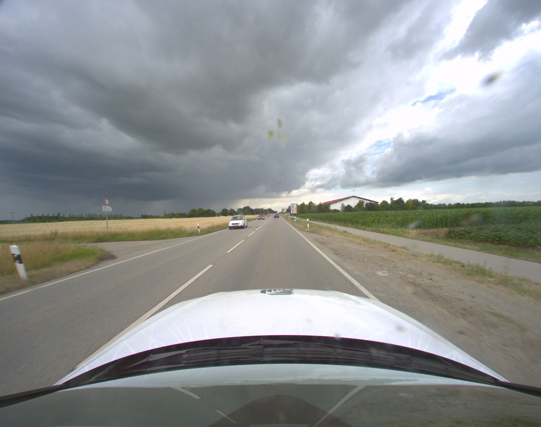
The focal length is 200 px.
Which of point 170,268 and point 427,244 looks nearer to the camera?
point 170,268

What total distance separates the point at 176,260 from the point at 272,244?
14.5 feet

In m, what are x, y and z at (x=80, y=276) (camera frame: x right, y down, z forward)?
(-5.44, 1.78, 5.67)

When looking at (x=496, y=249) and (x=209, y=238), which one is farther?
(x=209, y=238)

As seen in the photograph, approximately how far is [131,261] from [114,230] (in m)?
12.0

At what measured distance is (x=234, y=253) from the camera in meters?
7.84

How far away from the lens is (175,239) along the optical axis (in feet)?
49.1

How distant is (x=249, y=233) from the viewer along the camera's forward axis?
53.6 feet

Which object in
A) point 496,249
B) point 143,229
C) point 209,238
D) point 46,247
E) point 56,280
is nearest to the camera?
point 56,280

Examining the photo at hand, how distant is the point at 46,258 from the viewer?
23.0ft

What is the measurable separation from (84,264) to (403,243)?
44.1ft

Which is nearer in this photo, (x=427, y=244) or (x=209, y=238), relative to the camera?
(x=427, y=244)

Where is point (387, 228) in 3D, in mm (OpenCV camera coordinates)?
(9057, 1301, 16251)

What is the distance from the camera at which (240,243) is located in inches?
423

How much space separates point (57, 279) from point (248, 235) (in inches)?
386

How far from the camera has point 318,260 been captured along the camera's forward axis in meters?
6.40

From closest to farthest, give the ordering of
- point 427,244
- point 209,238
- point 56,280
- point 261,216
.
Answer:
point 56,280 < point 427,244 < point 209,238 < point 261,216

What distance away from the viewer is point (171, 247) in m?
10.6

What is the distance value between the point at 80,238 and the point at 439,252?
22.6 meters

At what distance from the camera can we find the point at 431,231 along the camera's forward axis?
1456 centimetres

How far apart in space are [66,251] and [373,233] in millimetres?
17286

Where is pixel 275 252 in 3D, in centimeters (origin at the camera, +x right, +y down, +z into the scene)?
(4, 155, 796)

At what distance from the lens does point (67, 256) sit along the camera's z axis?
802cm
